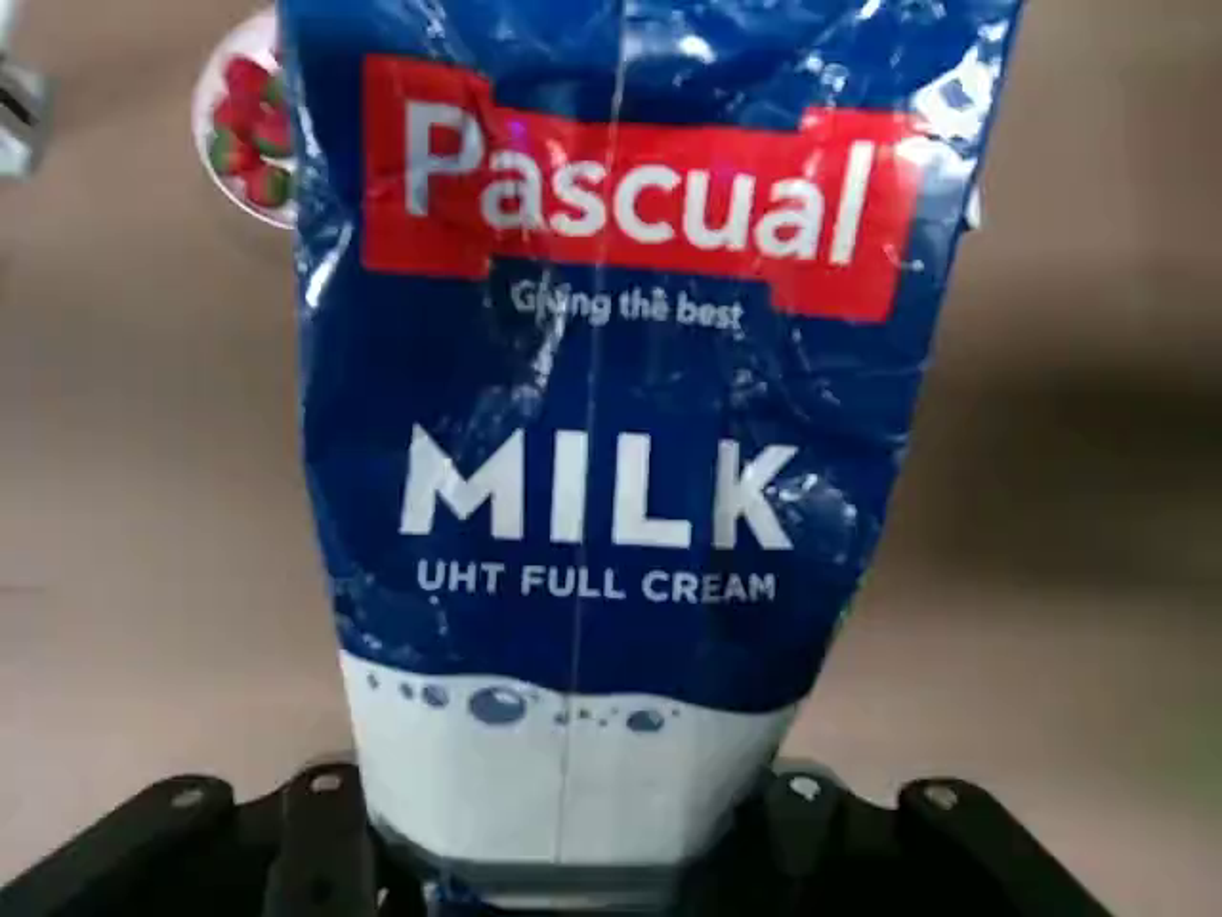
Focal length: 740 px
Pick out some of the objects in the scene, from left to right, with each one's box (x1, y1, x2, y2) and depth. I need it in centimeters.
white bowl: [191, 8, 296, 229]; 52.5 cm
red strawberry: [208, 128, 260, 176]; 51.2 cm
red strawberry: [212, 96, 260, 139]; 51.3 cm
red strawberry: [223, 55, 271, 99]; 51.8 cm
red strawberry: [244, 162, 292, 210]; 51.1 cm
red strawberry: [252, 105, 292, 159]; 51.2 cm
red strawberry: [262, 73, 286, 109]; 51.6 cm

